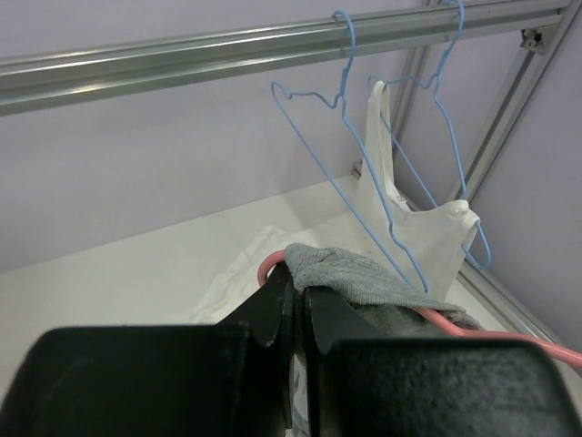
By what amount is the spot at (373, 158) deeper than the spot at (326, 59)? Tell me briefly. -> The spot at (373, 158) sits 29.0 cm further back.
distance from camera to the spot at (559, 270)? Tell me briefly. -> 60.9 cm from the camera.
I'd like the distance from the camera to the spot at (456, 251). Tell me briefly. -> Roughly 42.0 cm from the viewpoint.
